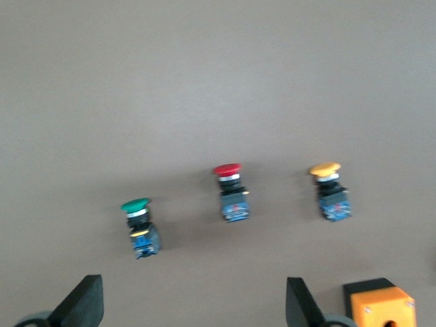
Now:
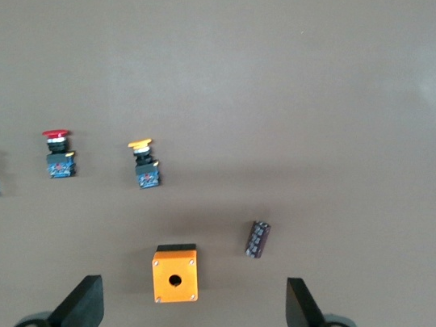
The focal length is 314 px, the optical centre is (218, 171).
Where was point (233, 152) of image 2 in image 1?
[424, 166]
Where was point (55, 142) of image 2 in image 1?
[229, 180]
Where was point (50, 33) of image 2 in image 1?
[212, 56]
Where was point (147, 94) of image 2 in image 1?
[324, 111]
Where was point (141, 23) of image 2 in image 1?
[314, 32]
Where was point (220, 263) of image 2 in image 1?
[414, 297]
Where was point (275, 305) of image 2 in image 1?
out of view
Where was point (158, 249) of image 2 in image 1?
[348, 289]
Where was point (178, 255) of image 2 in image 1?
[387, 296]
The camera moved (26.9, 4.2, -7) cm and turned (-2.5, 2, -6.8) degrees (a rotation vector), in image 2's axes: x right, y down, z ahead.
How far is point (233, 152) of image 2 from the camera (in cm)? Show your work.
Same point in image 1: (424, 166)
Lens distortion: small
With the camera's turn undone = (424, 166) rotated by (2.5, -2, 6.8) degrees = (409, 176)
Parallax in x = 409 - 233 = 176 px
Pixels from centre = 409 - 218 = 191 px
Depth = (focal length * move right - pixels from centre * move ahead) / parallax = (314 * 26.9 - 191 * (-7)) / 176 = (8446.6 - (-1337)) / 176 = 9783.6 / 176 = 55.6 cm
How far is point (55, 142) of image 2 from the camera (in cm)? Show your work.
Same point in image 1: (229, 180)
Lens distortion: small
With the camera's turn undone = (229, 180) rotated by (2.5, -2, 6.8) degrees = (218, 167)
Parallax in x = 218 - 55 = 163 px
Pixels from centre = 218 - 218 = 0 px
Depth = (focal length * move right - pixels from centre * move ahead) / parallax = (314 * 26.9 - 0 * (-7)) / 163 = (8446.6 - 0) / 163 = 8446.6 / 163 = 51.8 cm
